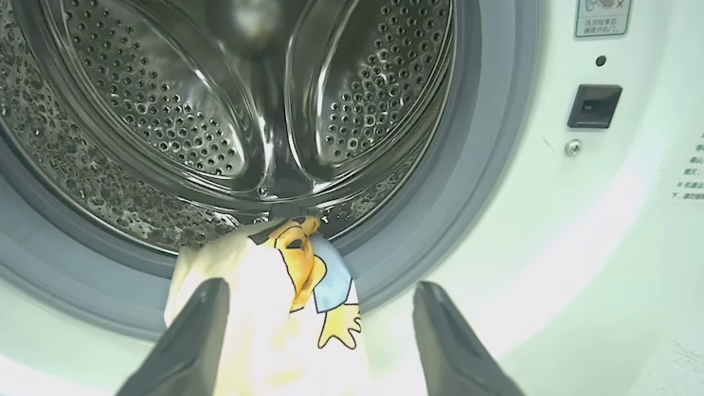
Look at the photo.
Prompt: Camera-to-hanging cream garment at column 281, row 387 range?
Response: 263 millimeters

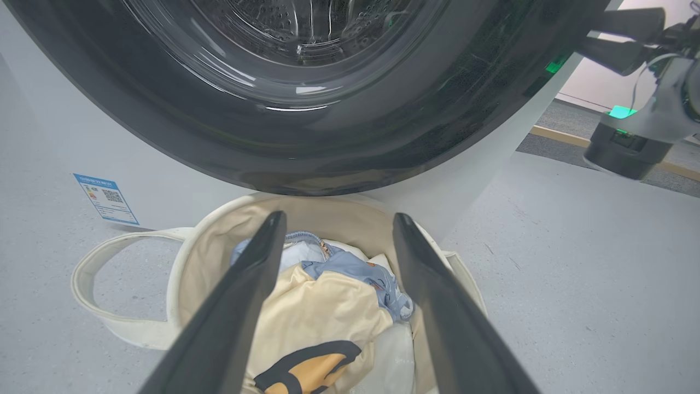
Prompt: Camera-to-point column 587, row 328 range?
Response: 551 millimeters

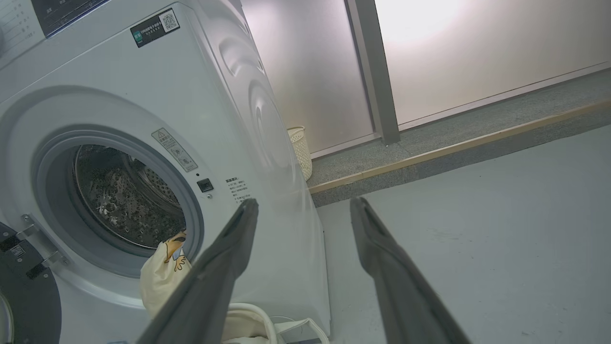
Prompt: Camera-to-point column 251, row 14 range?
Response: 1169 millimeters

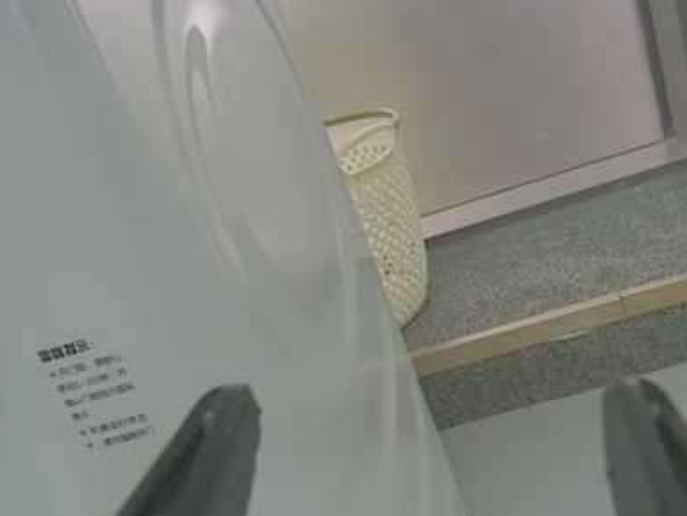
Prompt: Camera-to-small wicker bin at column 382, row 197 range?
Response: 1065 millimeters

